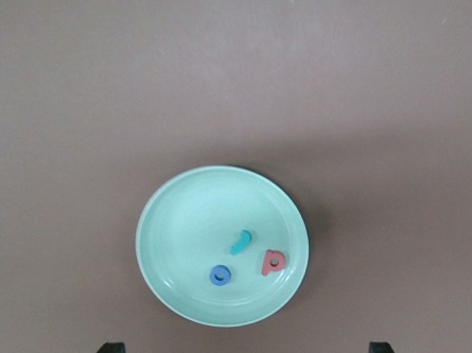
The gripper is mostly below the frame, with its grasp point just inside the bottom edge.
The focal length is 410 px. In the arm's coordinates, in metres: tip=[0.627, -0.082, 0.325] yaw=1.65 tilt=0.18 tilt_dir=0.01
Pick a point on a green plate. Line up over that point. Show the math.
Green plate: at (192, 223)
Spot straight below the gripper: (268, 180)
Offset right in the picture ≈ -0.093 m
Offset up in the picture ≈ -0.054 m
Picture right, in the arm's axes = (cos(yaw), sin(yaw)) = (cos(1.65), sin(1.65)) = (-0.079, 0.997)
Picture up, in the arm's axes = (-sin(yaw), cos(yaw)) = (-0.997, -0.079)
Move = offset right * picture right + offset up * picture up = -0.093 * (-0.079, 0.997) + (-0.054) * (-0.997, -0.079) = (0.061, -0.088) m
Goal = tip + move = (0.627, -0.082) + (0.061, -0.088) = (0.688, -0.170) m
Distance to move = sqrt(0.061^2 + (-0.088)^2) = 0.107 m
Lined up to begin with (within 0.02 m)? 0.107 >= 0.02, so no
